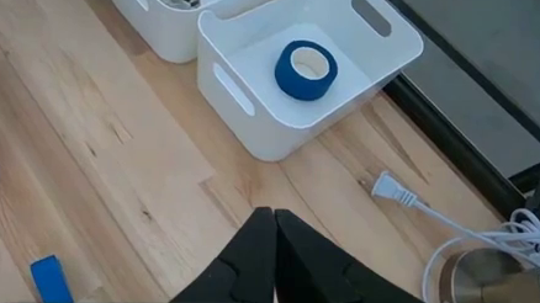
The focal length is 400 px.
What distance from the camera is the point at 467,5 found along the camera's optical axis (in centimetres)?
210.4

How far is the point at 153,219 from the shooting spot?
32.9 cm

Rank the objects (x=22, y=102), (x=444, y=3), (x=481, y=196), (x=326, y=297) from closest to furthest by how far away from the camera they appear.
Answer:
(x=326, y=297)
(x=22, y=102)
(x=481, y=196)
(x=444, y=3)

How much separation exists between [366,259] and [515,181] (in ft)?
0.73

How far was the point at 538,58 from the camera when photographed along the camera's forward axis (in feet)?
6.73

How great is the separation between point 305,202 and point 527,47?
7.094ft

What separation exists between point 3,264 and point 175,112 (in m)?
0.19

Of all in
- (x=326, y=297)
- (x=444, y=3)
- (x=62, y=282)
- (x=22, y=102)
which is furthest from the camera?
(x=444, y=3)

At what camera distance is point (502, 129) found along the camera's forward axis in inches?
68.29

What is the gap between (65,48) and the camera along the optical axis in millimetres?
380

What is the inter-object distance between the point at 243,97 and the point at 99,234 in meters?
0.16

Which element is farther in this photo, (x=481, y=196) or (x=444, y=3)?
(x=444, y=3)

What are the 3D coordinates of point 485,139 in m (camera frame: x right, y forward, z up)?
(0.857, 1.677, 0.047)

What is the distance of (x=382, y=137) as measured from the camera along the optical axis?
0.44 meters

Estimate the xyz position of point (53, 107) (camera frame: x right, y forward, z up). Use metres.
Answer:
(-0.196, 0.349, 0.040)

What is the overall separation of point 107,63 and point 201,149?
0.13 meters

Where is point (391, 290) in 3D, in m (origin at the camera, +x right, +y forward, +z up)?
(0.019, 0.064, -0.022)

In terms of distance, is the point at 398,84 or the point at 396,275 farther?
the point at 398,84

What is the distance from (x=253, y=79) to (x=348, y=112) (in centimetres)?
10.4

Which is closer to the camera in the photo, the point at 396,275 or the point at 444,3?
the point at 396,275

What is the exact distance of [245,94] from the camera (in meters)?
0.33

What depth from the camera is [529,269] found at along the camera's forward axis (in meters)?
0.36

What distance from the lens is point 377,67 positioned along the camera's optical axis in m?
0.45
